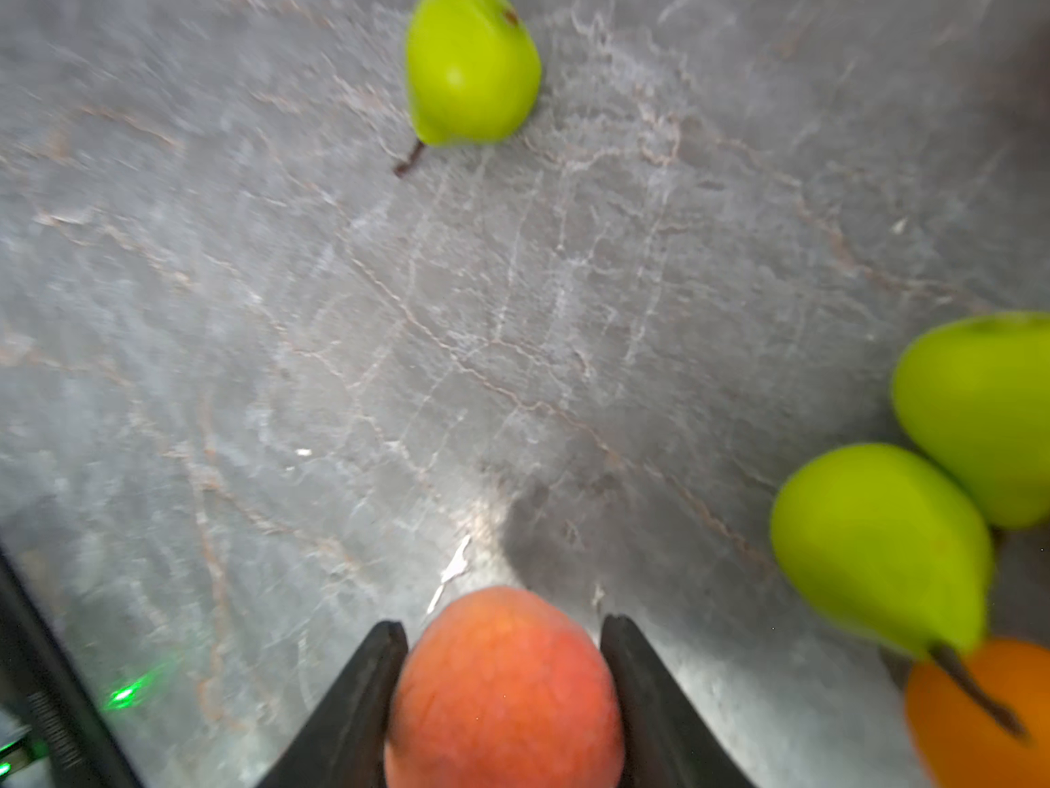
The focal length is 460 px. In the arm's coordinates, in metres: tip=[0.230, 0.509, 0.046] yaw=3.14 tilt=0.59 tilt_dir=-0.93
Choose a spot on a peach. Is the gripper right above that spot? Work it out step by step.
Peach: at (503, 687)
Where the gripper would land: (496, 642)
Offset right in the picture ≈ 0.011 m
Offset up in the picture ≈ 0.006 m, ignoring height (the point only appears below the landing spot because of the viewpoint)
Picture right, in the arm's axes = (cos(yaw), sin(yaw)) = (cos(3.14), sin(3.14)) = (-1.000, 0.002)
Picture up, in the arm's axes = (-sin(yaw), cos(yaw)) = (-0.002, -1.000)
Move = offset right * picture right + offset up * picture up = 0.011 * (-1.000, 0.002) + 0.006 * (-0.002, -1.000) = (-0.011, -0.006) m
Goal = tip + move = (0.230, 0.509) + (-0.011, -0.006) = (0.219, 0.503) m
Length of the move = sqrt((-0.011)^2 + (-0.006)^2) = 0.013 m
Lined up (within 0.02 m)? 0.013 < 0.02, so yes
